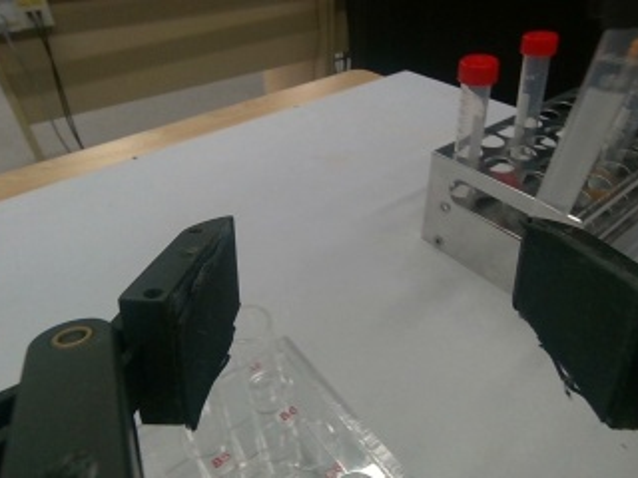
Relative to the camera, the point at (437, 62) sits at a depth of 50.5 in.
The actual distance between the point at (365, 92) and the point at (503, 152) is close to 12.9 in.
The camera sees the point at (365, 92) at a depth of 22.5 in.
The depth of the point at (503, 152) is 11.0 in.
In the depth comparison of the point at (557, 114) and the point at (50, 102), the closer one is the point at (557, 114).
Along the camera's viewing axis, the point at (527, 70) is 11.3 in out.
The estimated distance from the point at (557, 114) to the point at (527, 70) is 2.3 in.
